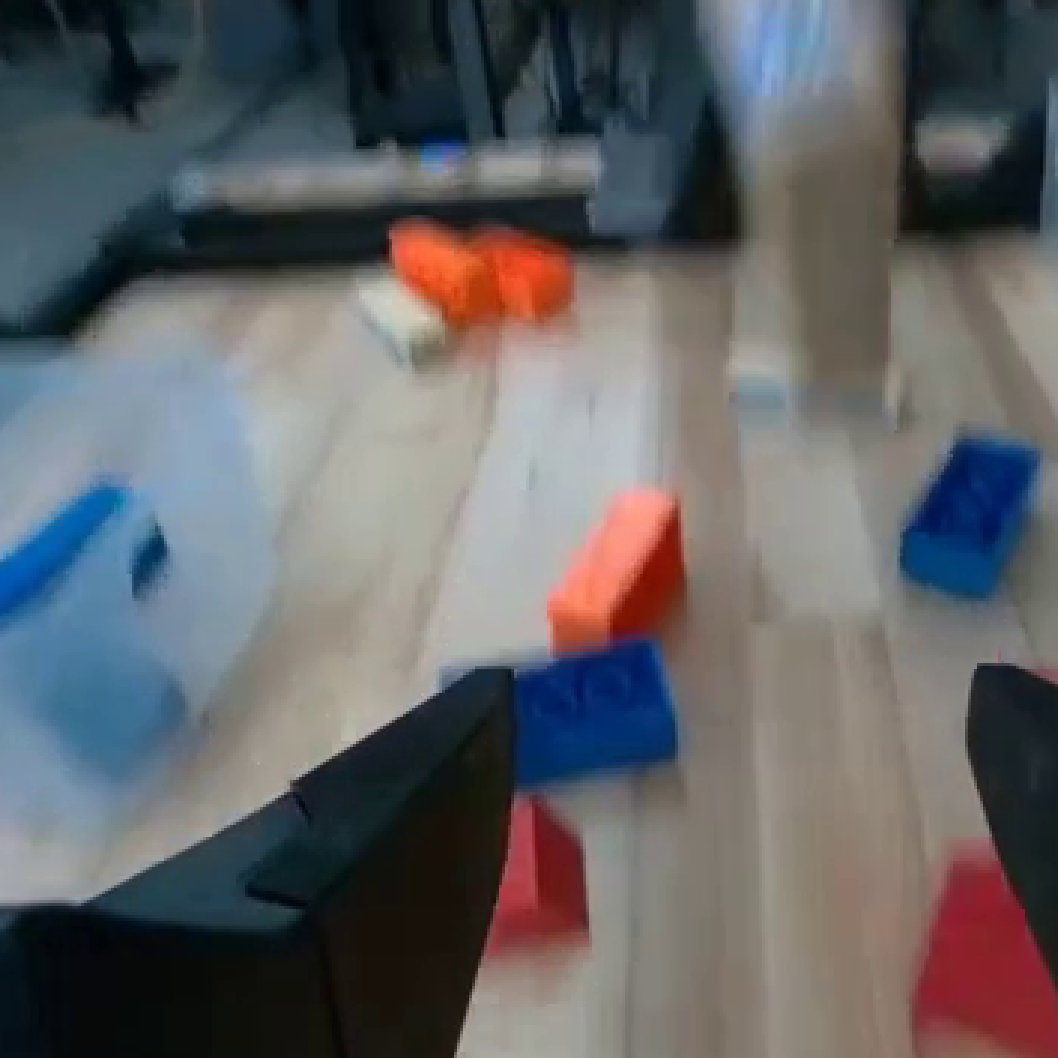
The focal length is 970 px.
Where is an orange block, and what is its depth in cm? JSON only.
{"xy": [614, 599], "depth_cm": 29.4}
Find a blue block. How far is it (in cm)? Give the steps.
Position in the image: (963, 527)
Edges: (927, 490), (1018, 536)
Size in the image = √((1018 − 927)² + (536 − 490)²) = 102 px
Actual size ≈ 3.4 cm
Depth = focal length × actual size / size in the image = 970 × 3.4 / 102 = 32.3 cm
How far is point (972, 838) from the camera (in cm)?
25.8
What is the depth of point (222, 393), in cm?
31.2
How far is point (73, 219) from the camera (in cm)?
290.9
